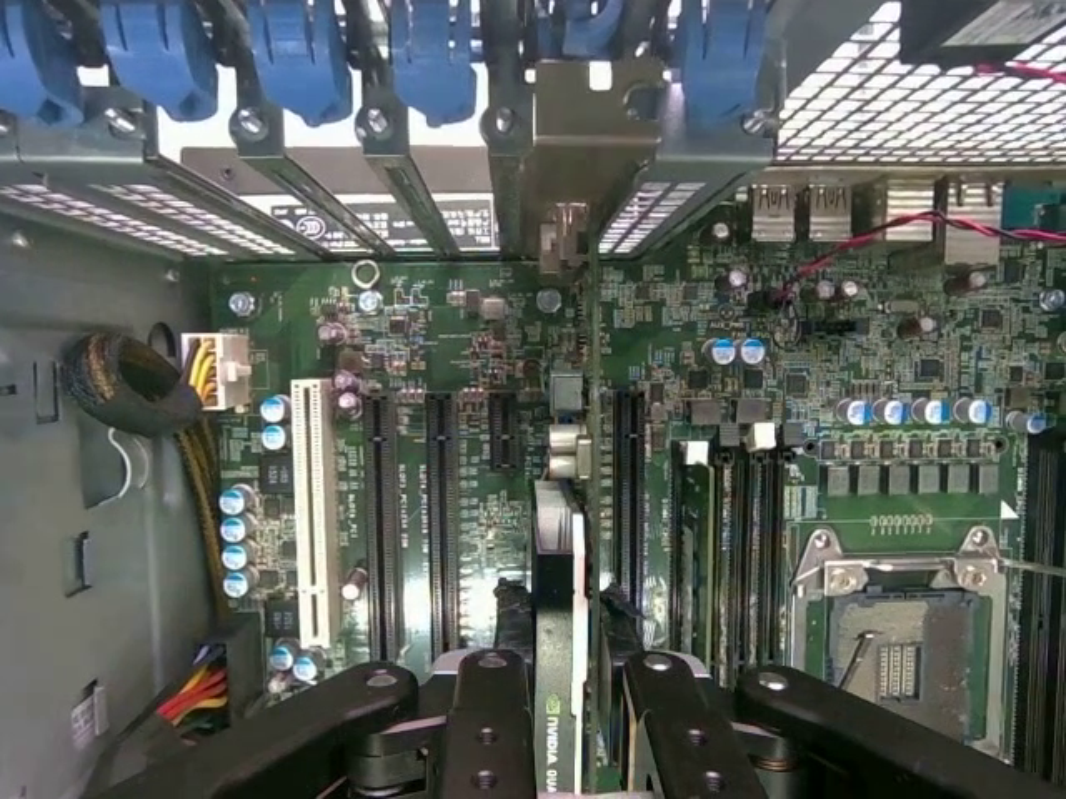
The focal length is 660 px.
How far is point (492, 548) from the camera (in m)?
0.22
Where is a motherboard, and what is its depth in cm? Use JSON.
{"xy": [797, 475], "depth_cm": 22.1}
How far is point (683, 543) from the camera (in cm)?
22.1
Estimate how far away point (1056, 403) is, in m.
0.22
